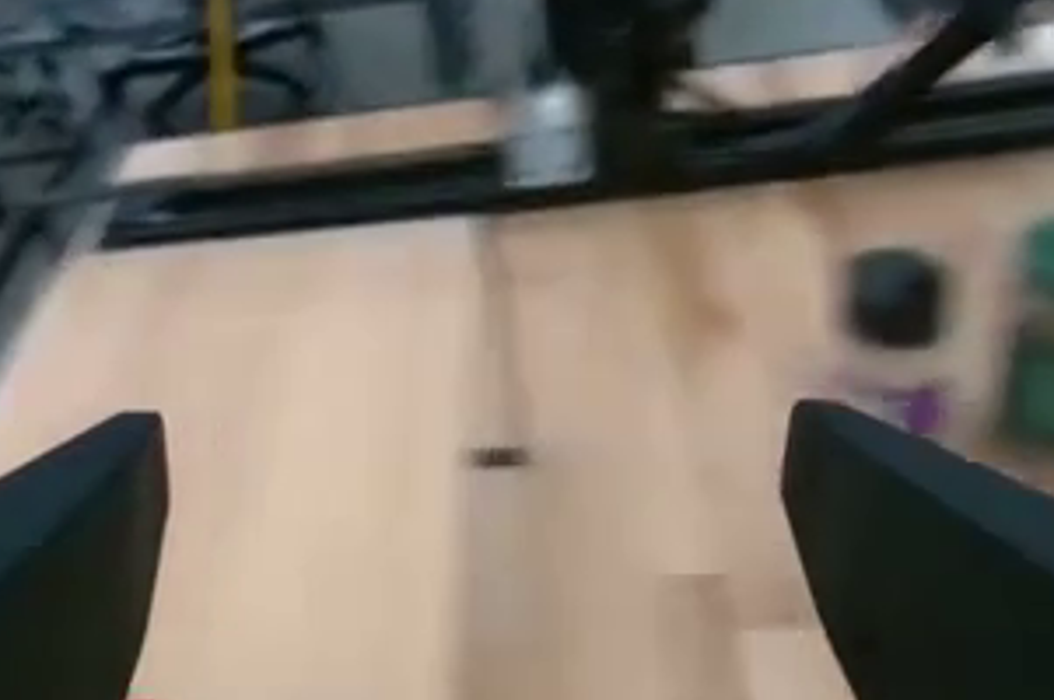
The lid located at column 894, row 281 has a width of 3.6 centimeters.
